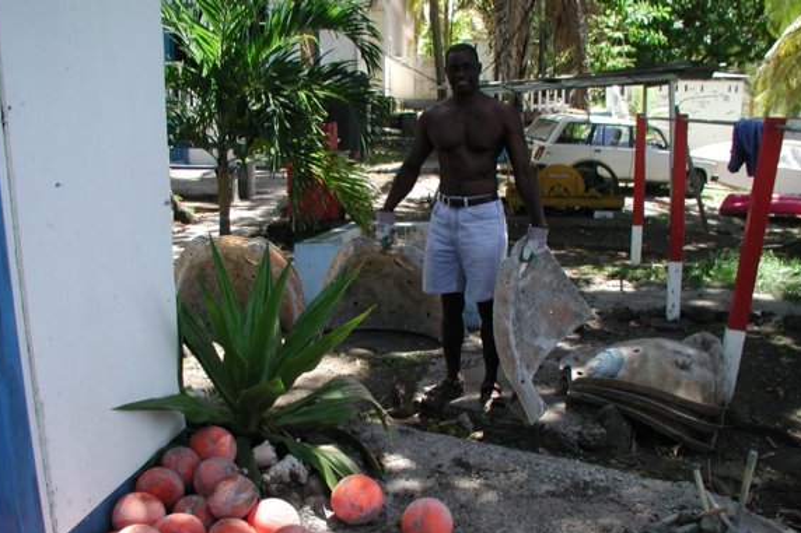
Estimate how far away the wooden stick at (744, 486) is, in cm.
323.8
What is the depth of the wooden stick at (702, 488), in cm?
343.4
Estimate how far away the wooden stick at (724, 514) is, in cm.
330.6
